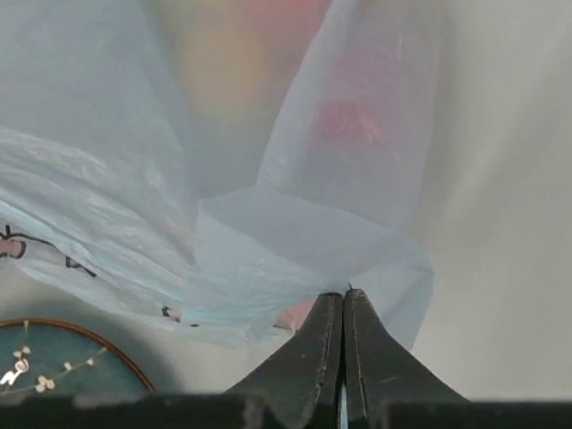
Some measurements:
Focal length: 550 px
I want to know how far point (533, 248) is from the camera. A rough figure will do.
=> Its depth is about 0.39 meters.
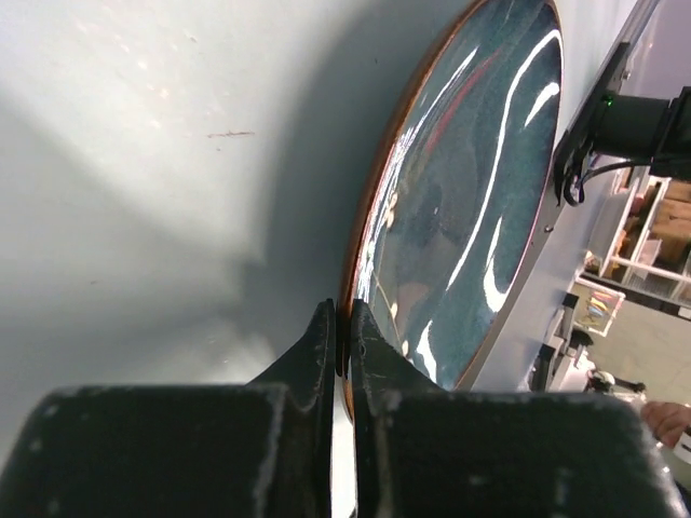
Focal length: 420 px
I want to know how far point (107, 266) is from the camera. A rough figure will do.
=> Its depth is about 0.10 meters.
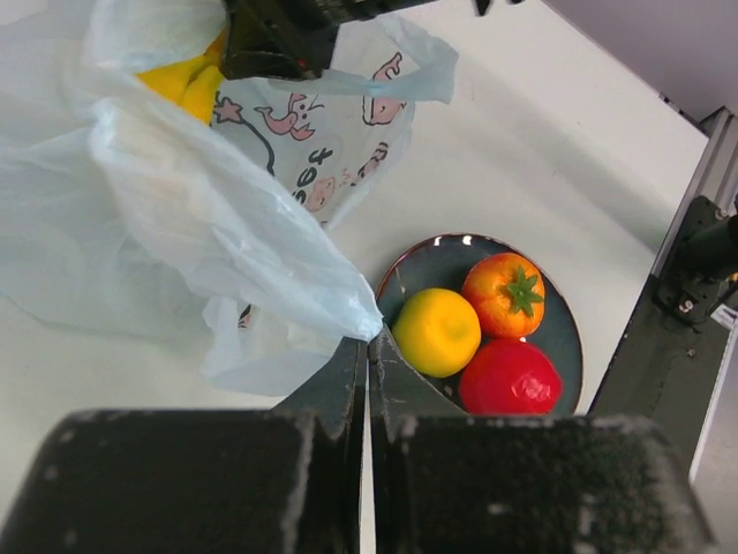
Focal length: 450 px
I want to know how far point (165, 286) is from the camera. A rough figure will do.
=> Its depth is about 0.36 meters.
